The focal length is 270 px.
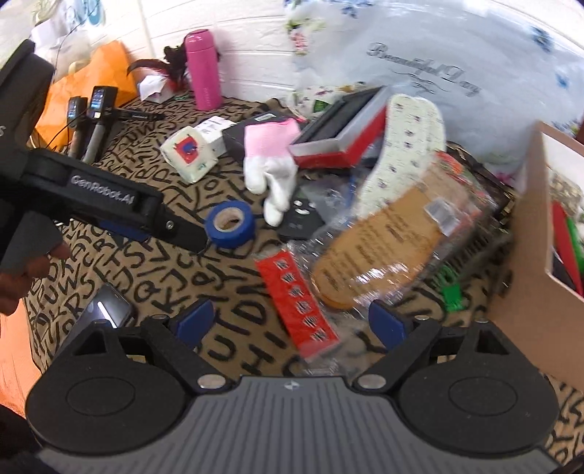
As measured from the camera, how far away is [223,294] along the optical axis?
0.261 m

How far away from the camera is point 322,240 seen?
26.0 centimetres

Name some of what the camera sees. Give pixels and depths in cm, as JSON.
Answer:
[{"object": "phone", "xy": [106, 310], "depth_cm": 25.1}]

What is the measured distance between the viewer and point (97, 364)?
51mm

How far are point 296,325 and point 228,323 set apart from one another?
65 millimetres

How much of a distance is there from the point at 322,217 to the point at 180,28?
25.30 inches

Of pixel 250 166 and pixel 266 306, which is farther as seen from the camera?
pixel 250 166

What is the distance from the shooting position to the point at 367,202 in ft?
0.914

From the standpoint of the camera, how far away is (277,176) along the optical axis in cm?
30.6

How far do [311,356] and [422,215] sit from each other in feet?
0.566

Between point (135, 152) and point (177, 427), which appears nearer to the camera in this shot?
point (177, 427)

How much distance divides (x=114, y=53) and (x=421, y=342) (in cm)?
111.1

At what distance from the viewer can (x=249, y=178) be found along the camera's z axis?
28.3 cm

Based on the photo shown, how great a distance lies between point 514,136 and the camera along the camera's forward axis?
26.3 cm

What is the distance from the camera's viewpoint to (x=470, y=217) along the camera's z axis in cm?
24.2

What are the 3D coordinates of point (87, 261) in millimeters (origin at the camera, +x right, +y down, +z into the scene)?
(-293, 35, 303)

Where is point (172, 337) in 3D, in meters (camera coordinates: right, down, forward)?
(-0.038, 0.031, 0.074)

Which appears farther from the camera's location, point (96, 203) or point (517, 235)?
point (517, 235)
